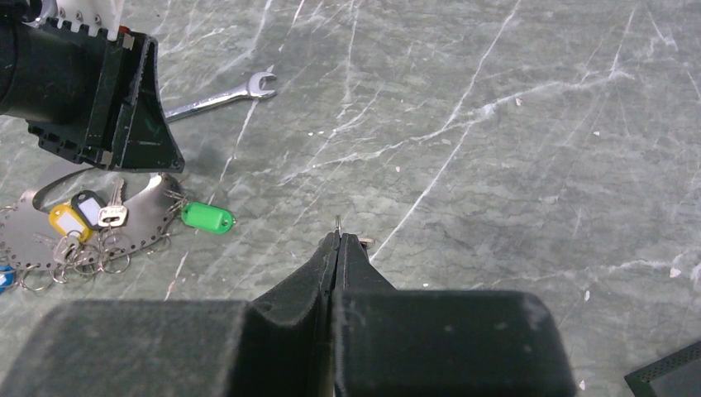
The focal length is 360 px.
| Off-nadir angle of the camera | 20° |
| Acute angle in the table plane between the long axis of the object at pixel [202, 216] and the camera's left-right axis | 16° |
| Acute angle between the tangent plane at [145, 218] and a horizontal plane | 2° |
